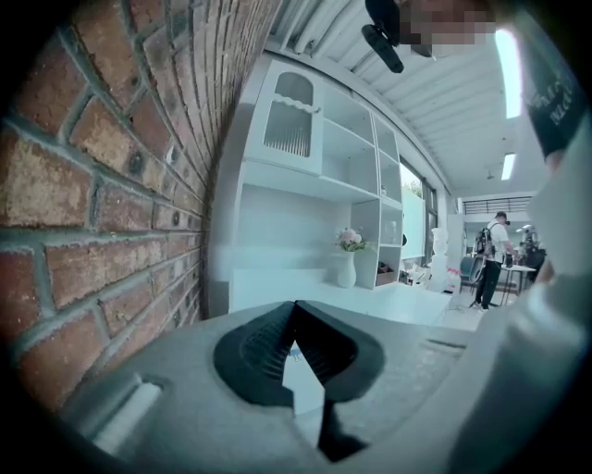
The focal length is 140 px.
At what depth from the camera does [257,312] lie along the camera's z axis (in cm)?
9.1

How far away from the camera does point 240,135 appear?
0.692 m

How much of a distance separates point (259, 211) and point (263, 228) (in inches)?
3.74

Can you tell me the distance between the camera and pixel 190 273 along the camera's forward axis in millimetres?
377

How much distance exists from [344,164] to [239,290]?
101.2cm

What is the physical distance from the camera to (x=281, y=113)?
46.1 cm

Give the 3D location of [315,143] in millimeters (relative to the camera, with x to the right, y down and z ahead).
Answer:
(84, -372, 511)

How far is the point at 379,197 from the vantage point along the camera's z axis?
0.691 metres

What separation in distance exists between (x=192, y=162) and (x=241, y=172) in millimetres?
162

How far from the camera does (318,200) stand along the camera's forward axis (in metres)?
0.892

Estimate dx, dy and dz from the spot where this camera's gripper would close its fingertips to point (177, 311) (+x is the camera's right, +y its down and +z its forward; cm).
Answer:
(-29.9, 13.9, 14.6)

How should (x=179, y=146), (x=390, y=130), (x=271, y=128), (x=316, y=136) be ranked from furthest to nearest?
(x=390, y=130)
(x=316, y=136)
(x=271, y=128)
(x=179, y=146)

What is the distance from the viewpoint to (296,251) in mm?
848

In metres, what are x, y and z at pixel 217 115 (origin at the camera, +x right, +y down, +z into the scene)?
(-0.282, -0.431, 0.378)

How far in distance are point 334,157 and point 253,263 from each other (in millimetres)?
859

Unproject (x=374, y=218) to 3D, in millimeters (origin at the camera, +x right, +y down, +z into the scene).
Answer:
(443, -88, 724)

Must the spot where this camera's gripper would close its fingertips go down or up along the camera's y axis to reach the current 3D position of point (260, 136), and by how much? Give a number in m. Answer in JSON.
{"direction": "up", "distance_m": 0.396}

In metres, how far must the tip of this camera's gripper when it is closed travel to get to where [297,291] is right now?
0.571

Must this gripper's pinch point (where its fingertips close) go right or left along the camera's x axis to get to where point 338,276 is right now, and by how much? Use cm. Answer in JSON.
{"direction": "right", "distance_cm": 23.6}

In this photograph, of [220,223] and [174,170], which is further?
[220,223]

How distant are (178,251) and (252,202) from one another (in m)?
0.506

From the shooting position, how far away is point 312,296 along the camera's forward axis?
58.4 centimetres

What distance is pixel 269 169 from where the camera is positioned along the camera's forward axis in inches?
19.58

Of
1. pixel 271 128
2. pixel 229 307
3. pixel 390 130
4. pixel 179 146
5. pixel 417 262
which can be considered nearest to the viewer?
pixel 179 146

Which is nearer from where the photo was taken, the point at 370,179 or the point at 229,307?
the point at 229,307

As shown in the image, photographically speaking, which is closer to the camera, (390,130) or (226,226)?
(226,226)

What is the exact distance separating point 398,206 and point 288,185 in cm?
70.9
